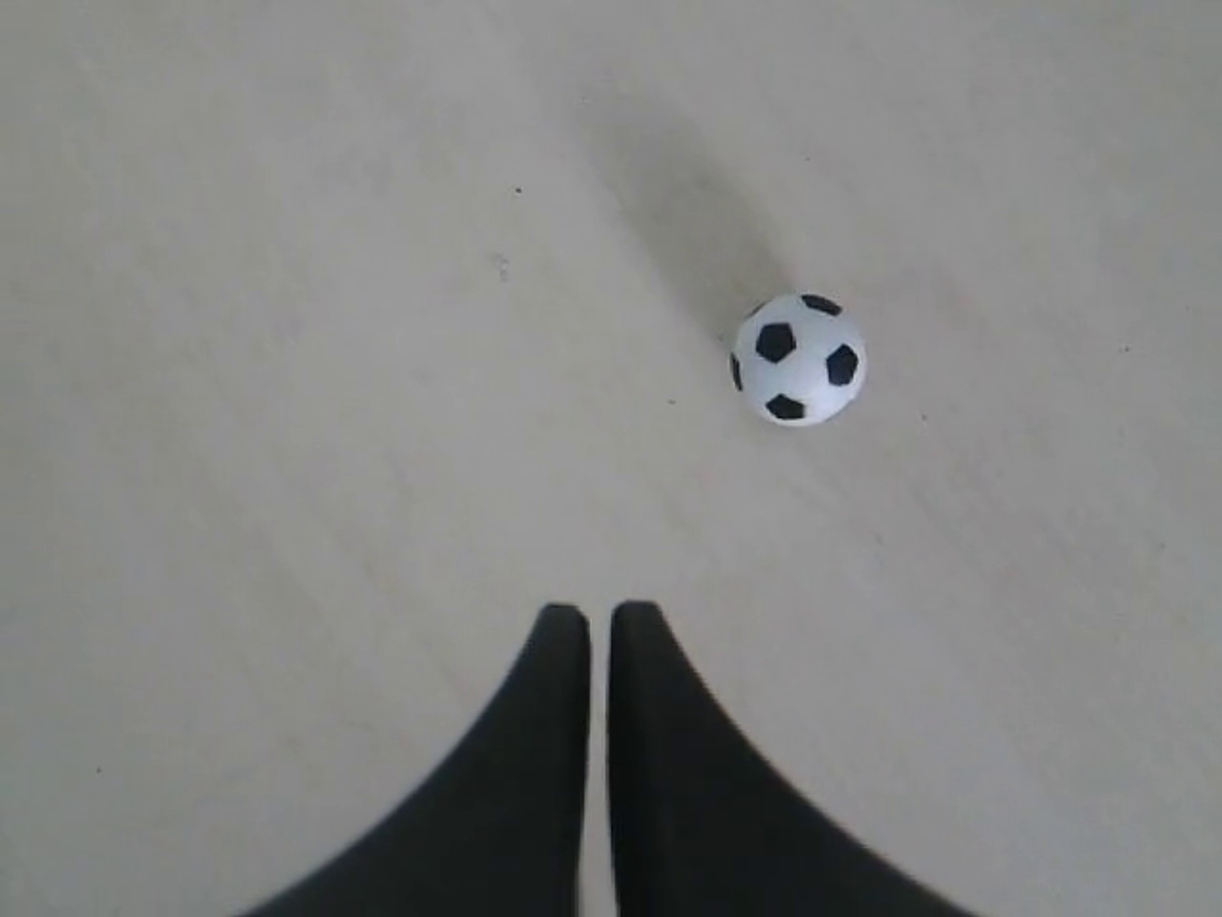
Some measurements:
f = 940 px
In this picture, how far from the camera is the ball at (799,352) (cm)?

23.5 centimeters

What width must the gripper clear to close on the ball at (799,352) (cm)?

3.4 centimeters

